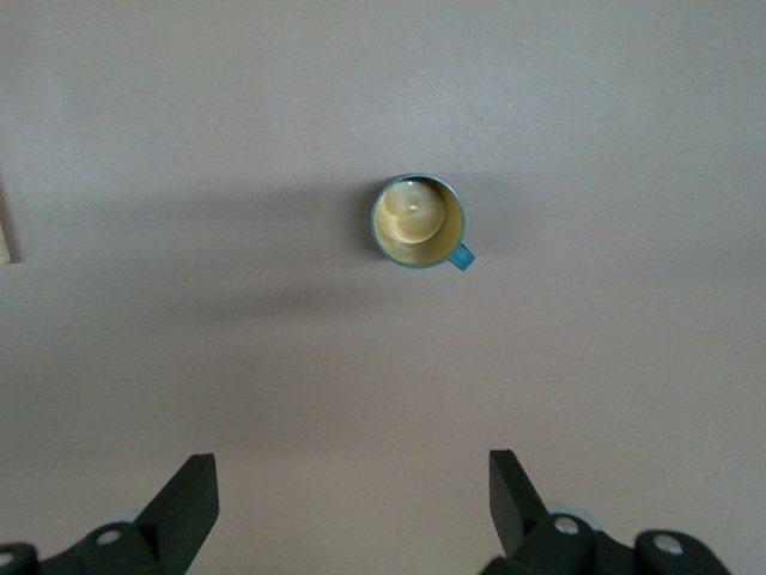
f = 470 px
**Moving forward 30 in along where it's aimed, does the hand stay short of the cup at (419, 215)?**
No

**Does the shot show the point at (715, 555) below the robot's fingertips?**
Yes

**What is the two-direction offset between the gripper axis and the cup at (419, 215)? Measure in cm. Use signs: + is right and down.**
[+4.9, -10.0]

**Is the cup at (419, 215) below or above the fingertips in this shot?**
Above

